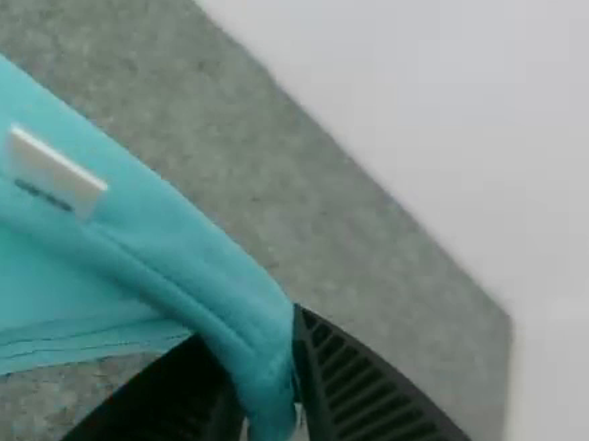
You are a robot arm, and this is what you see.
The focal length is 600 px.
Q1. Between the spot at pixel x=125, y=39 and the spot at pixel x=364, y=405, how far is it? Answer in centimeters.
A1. roughly 37.4 cm

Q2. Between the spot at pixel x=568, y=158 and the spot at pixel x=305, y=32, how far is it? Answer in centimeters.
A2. roughly 23.2 cm

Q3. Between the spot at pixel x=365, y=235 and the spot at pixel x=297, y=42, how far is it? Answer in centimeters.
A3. roughly 17.0 cm

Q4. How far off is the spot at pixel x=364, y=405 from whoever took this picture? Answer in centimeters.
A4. roughly 9.9 cm

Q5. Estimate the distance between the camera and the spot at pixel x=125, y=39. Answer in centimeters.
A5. roughly 41.6 cm

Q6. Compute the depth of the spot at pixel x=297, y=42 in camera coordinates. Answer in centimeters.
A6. roughly 47.8 cm

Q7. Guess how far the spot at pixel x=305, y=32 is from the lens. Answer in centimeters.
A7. roughly 47.0 cm

